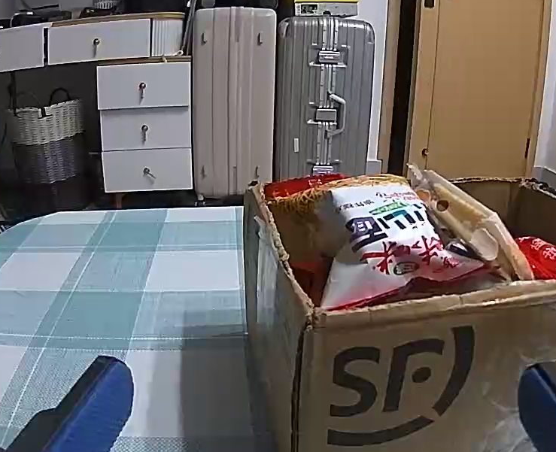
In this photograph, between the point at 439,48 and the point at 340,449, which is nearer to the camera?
the point at 340,449

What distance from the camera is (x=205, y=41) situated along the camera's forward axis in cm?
201.3

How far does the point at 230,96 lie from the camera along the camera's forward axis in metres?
2.146

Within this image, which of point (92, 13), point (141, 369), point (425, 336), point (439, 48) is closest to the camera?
point (425, 336)

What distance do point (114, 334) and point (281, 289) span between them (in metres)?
0.221

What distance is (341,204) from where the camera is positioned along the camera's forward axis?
24.3cm

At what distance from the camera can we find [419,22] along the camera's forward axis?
267.3cm

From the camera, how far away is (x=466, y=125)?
306.7 centimetres

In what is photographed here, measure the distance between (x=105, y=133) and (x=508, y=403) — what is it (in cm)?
219.8

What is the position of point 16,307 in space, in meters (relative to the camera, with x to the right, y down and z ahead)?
(-0.260, 0.078, 0.402)

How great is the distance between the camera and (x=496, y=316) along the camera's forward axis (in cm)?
17.5

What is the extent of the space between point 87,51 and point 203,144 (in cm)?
73.4

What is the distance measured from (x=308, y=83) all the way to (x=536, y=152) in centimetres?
223.6

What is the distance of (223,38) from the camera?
6.641ft

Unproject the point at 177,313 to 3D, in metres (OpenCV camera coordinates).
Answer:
(-0.090, 0.076, 0.398)

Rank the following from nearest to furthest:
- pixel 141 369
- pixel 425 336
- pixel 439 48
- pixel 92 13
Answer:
pixel 425 336 → pixel 141 369 → pixel 92 13 → pixel 439 48

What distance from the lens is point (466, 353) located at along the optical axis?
0.180 meters

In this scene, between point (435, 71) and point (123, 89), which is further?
point (435, 71)

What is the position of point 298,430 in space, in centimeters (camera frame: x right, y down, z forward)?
(0.7, 8.7, 18.4)

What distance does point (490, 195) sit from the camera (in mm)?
360

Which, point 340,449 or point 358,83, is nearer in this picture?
point 340,449

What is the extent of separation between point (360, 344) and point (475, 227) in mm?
117

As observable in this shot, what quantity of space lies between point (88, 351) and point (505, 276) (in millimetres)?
310
